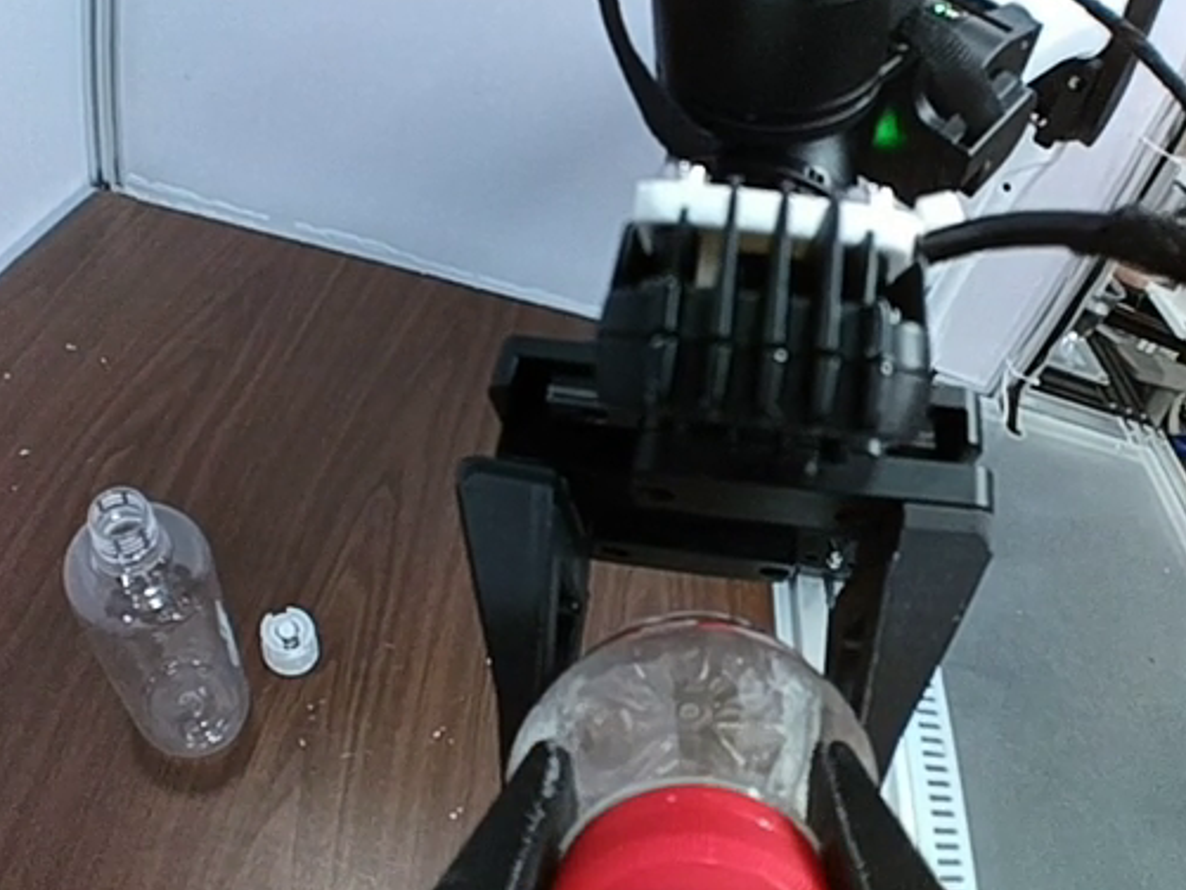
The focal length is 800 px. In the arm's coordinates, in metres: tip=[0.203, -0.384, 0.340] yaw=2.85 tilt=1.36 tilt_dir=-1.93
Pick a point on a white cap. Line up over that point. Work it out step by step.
White cap: at (289, 637)
Going straight down, the gripper lands at: (690, 778)
Error right in the image ≈ -0.142 m
Error up in the image ≈ 0.174 m
Image right, in the arm's axes = (cos(yaw), sin(yaw)) = (cos(2.85), sin(2.85)) = (-0.958, 0.287)
Image up, in the arm's axes = (-sin(yaw), cos(yaw)) = (-0.287, -0.958)
Move = error right * image right + error up * image up = -0.142 * (-0.958, 0.287) + 0.174 * (-0.287, -0.958) = (0.086, -0.207) m
New position = tip + move = (0.203, -0.384) + (0.086, -0.207) = (0.289, -0.591) m
Distance to move = sqrt(0.086^2 + (-0.207)^2) = 0.224 m
Lined up to begin with (within 0.02 m)? 0.224 >= 0.02, so no
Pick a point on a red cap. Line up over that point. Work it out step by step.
Red cap: at (690, 846)
Going straight down, the gripper lands at: (690, 778)
Error right in the image ≈ -0.006 m
Error up in the image ≈ -0.018 m
Image right, in the arm's axes = (cos(yaw), sin(yaw)) = (cos(2.85), sin(2.85)) = (-0.958, 0.287)
Image up, in the arm's axes = (-sin(yaw), cos(yaw)) = (-0.287, -0.958)
Move = error right * image right + error up * image up = -0.006 * (-0.958, 0.287) + (-0.018) * (-0.287, -0.958) = (0.011, 0.016) m
New position = tip + move = (0.203, -0.384) + (0.011, 0.016) = (0.214, -0.368) m
Distance to move = sqrt(0.011^2 + 0.016^2) = 0.019 m
Lined up to begin with (within 0.02 m)? 0.019 < 0.02, so yes
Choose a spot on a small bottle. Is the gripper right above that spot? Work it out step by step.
Small bottle: at (143, 581)
Going straight down, the gripper lands at: (690, 778)
Error right in the image ≈ -0.173 m
Error up in the image ≈ 0.111 m
Image right, in the arm's axes = (cos(yaw), sin(yaw)) = (cos(2.85), sin(2.85)) = (-0.958, 0.287)
Image up, in the arm's axes = (-sin(yaw), cos(yaw)) = (-0.287, -0.958)
Move = error right * image right + error up * image up = -0.173 * (-0.958, 0.287) + 0.111 * (-0.287, -0.958) = (0.134, -0.156) m
New position = tip + move = (0.203, -0.384) + (0.134, -0.156) = (0.337, -0.540) m
Distance to move = sqrt(0.134^2 + (-0.156)^2) = 0.206 m
Lined up (within 0.02 m)? 0.206 >= 0.02, so no
